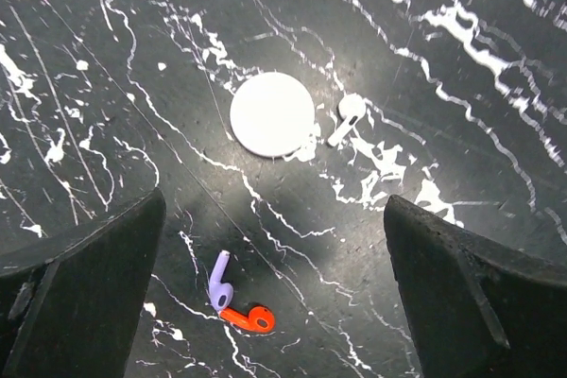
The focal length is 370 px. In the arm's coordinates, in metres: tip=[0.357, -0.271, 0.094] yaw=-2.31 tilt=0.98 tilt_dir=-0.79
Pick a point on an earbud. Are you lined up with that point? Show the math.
Earbud: pixel (219, 291)
Where the gripper would land, going straight down: (264, 201)
Gap right in the picture ≈ -0.026 m
Gap up in the picture ≈ -0.050 m
Picture right, in the arm's axes = (cos(yaw), sin(yaw)) = (cos(-2.31), sin(-2.31)) = (-0.674, -0.739)
Picture up, in the arm's axes = (-sin(yaw), cos(yaw)) = (0.739, -0.674)
Move = gap right × picture right + gap up × picture up = -0.026 × (-0.674, -0.739) + (-0.050) × (0.739, -0.674) = (-0.019, 0.053) m
Goal = tip + move = (0.357, -0.271) + (-0.019, 0.053) = (0.338, -0.218) m
Distance to move = √((-0.019)² + 0.053²) = 0.056 m
Lined up (within 0.02 m)? 0.056 ≥ 0.02, so no
